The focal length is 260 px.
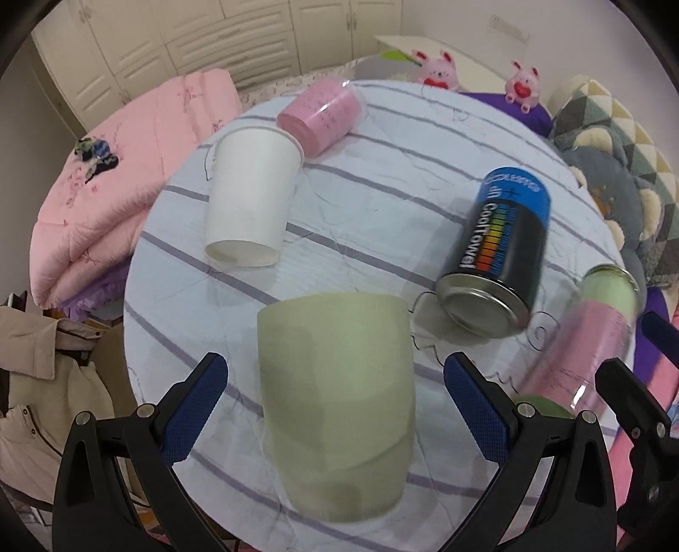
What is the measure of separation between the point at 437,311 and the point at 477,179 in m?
0.144

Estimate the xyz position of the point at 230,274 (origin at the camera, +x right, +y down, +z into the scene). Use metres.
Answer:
(-0.079, -0.004, 0.189)

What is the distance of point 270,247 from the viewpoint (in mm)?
158

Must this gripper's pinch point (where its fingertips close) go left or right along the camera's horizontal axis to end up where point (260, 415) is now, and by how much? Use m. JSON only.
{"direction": "left", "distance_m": 0.047}

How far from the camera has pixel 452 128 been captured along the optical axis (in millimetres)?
245

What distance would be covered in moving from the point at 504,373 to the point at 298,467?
145 mm

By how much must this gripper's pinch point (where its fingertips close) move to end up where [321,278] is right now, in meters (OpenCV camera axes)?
(-0.008, -0.035, 0.053)

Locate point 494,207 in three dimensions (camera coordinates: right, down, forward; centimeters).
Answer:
(10.0, -4.5, 13.7)

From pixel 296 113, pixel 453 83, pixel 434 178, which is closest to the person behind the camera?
pixel 296 113

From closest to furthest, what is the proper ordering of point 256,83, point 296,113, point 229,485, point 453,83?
point 229,485, point 296,113, point 453,83, point 256,83

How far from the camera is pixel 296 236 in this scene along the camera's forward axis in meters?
0.198

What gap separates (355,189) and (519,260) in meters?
0.143

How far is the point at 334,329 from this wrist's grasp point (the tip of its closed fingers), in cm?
3.3

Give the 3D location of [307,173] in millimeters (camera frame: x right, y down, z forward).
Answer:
(-24, -95, 223)

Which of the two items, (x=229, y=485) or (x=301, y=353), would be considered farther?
(x=229, y=485)

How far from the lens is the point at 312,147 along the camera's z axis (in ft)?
0.710

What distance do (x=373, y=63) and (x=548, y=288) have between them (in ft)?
3.923

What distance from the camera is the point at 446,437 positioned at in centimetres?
13.3

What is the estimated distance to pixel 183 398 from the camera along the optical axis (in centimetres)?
7.2

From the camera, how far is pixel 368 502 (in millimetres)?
89

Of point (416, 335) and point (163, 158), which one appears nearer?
point (416, 335)

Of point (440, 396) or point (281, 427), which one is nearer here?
point (281, 427)

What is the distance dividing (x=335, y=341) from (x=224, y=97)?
3.514 ft

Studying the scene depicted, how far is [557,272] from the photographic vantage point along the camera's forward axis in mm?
170

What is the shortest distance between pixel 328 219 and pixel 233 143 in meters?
0.094

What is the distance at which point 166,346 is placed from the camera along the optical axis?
6.66 inches

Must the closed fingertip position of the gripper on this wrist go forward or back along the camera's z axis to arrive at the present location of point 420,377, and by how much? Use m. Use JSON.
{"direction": "forward", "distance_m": 0.021}
